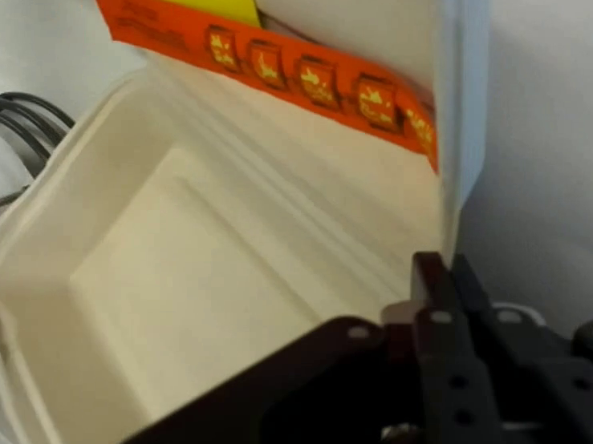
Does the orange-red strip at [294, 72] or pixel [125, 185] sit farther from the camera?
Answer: It's pixel [125, 185].
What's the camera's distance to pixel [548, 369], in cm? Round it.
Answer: Estimated at 10 centimeters.
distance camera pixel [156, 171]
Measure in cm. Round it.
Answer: That's 33 centimeters.
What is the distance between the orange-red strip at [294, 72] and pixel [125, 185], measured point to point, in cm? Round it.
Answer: Estimated: 14 centimeters.
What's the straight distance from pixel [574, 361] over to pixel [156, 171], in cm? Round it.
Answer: Roughly 27 centimeters in a straight line.
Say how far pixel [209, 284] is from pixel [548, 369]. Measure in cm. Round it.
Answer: Looks like 23 centimeters.
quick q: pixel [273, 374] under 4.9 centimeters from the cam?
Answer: no
